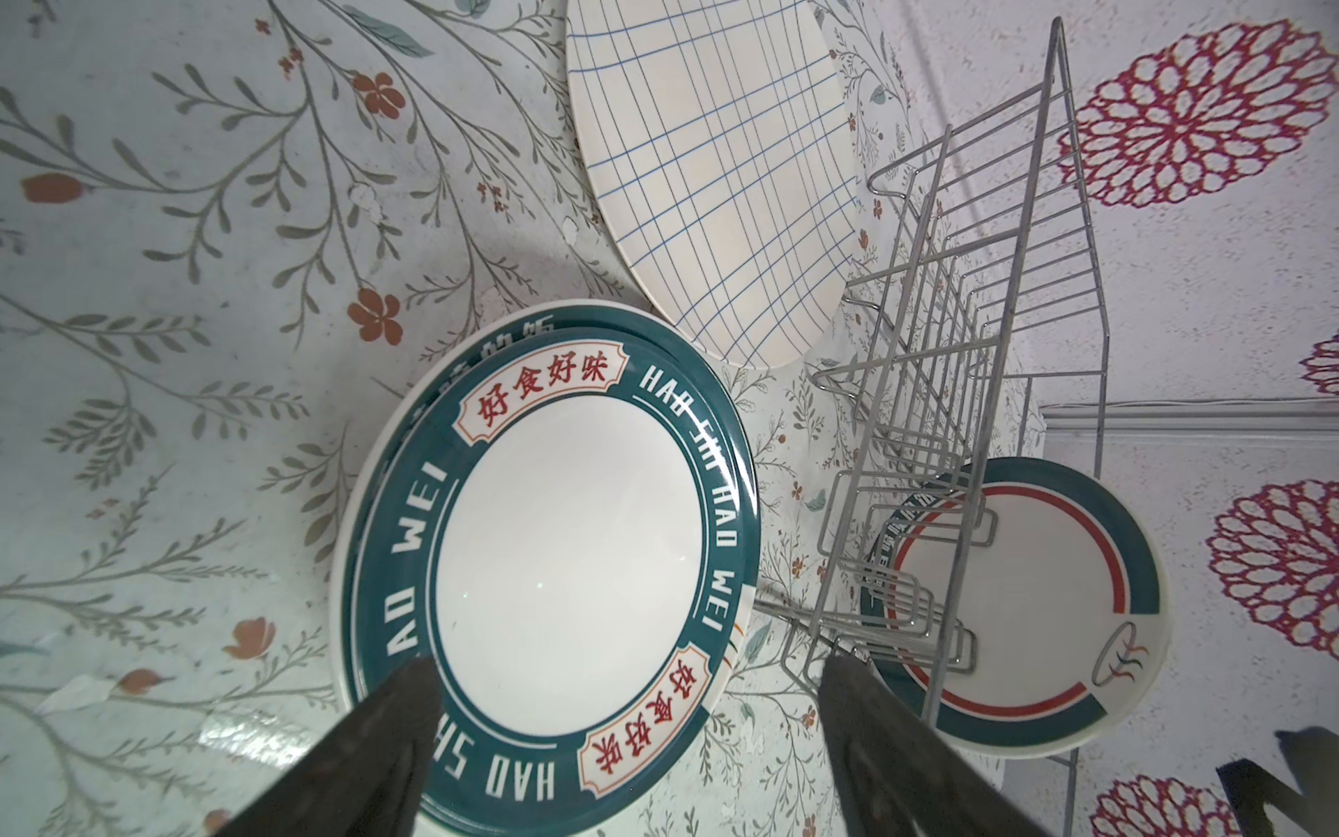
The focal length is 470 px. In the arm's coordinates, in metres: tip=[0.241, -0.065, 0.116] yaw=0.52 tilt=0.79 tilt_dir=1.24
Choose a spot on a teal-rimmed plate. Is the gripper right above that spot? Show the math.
Teal-rimmed plate: at (546, 553)
Where the gripper would land: (462, 569)
Offset right in the image ≈ 0.037 m
Offset up in the image ≈ 0.000 m
Image right, in the arm's axes = (cos(yaw), sin(yaw)) = (cos(0.52), sin(0.52)) = (0.868, 0.497)
Image up, in the arm's axes = (-sin(yaw), cos(yaw)) = (-0.497, 0.868)
Move = offset right × image right + offset up × image up = 0.037 × (0.868, 0.497) + 0.000 × (-0.497, 0.868) = (0.032, 0.018) m
Goal = tip + move = (0.241, -0.065) + (0.032, 0.018) = (0.273, -0.047) m
Length of the move = √(0.032² + 0.018²) = 0.037 m
Lined up (within 0.02 m)? 0.037 ≥ 0.02, so no
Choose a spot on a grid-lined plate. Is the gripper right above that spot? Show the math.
Grid-lined plate: at (708, 102)
Where the gripper would land: (462, 569)
Offset right in the image ≈ 0.142 m
Offset up in the image ≈ 0.224 m
Image right, in the arm's axes = (cos(yaw), sin(yaw)) = (cos(0.52), sin(0.52)) = (0.868, 0.497)
Image up, in the arm's axes = (-sin(yaw), cos(yaw)) = (-0.497, 0.868)
Move = offset right × image right + offset up × image up = 0.142 × (0.868, 0.497) + 0.224 × (-0.497, 0.868) = (0.012, 0.265) m
Goal = tip + move = (0.241, -0.065) + (0.012, 0.265) = (0.253, 0.200) m
Length of the move = √(0.012² + 0.265²) = 0.265 m
Lined up (within 0.02 m)? 0.265 ≥ 0.02, so no
